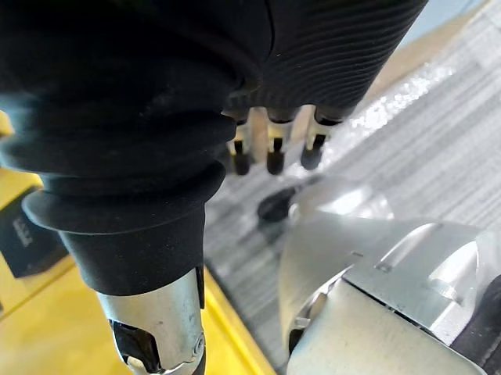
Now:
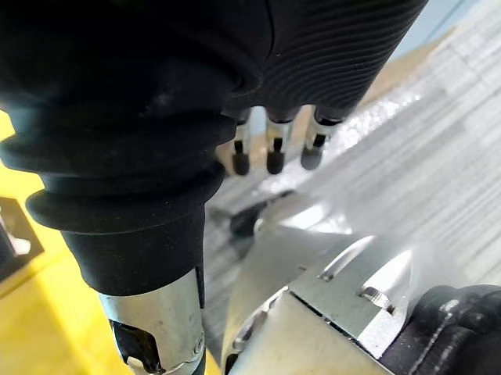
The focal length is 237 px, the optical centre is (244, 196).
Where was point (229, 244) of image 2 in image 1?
[258, 230]
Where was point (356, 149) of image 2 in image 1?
[385, 129]
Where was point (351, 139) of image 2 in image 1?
[380, 119]
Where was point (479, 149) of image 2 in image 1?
out of view
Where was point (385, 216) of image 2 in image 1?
[417, 198]
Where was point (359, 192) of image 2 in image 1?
[389, 174]
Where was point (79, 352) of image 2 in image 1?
hidden
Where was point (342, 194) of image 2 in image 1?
[371, 176]
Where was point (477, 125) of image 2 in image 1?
out of view
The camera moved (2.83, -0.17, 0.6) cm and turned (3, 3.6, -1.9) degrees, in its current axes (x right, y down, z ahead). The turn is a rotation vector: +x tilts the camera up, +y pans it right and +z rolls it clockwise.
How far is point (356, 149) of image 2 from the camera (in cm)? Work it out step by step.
In image 1: (385, 129)
Lens distortion: small
With the camera's turn undone = (385, 129) rotated by (-3, -3.6, 1.9) degrees = (366, 148)
Shift in x = 366 - 356 = 10 px
Pixels from centre = 366 - 244 = 122 px
Depth = (focal length · move right - pixels from centre · move ahead) / shift = (237 · 2.83 - 122 · 0.6) / 10 = (670.71 - 73.2) / 10 = 597.51 / 10 = 59.8 cm
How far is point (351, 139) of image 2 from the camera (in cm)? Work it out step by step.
In image 1: (380, 119)
Lens distortion: small
With the camera's turn undone = (380, 119) rotated by (-3, -3.6, 1.9) degrees = (361, 139)
Shift in x = 361 - 351 = 10 px
Pixels from centre = 361 - 244 = 117 px
Depth = (focal length · move right - pixels from centre · move ahead) / shift = (237 · 2.83 - 117 · 0.6) / 10 = (670.71 - 70.2) / 10 = 600.51 / 10 = 60.1 cm
